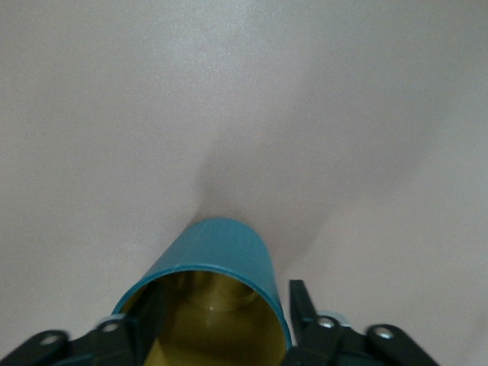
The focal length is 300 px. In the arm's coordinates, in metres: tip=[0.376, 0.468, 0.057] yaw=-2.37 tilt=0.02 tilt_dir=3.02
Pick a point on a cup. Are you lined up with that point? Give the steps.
Cup: pixel (221, 255)
Going straight down, the gripper lands at: (229, 253)
Gap right in the image ≈ -0.002 m
Gap up in the image ≈ 0.027 m
Image right, in the arm's axes = (cos(yaw), sin(yaw)) = (cos(-2.37), sin(-2.37)) = (-0.717, -0.697)
Image up, in the arm's axes = (-sin(yaw), cos(yaw)) = (0.697, -0.717)
Move = gap right × image right + gap up × image up = -0.002 × (-0.717, -0.697) + 0.027 × (0.697, -0.717) = (0.020, -0.018) m
Goal = tip + move = (0.376, 0.468) + (0.020, -0.018) = (0.396, 0.450) m
Length of the move = √(0.020² + (-0.018)²) = 0.027 m
Lined up (within 0.02 m)? 0.027 ≥ 0.02, so no
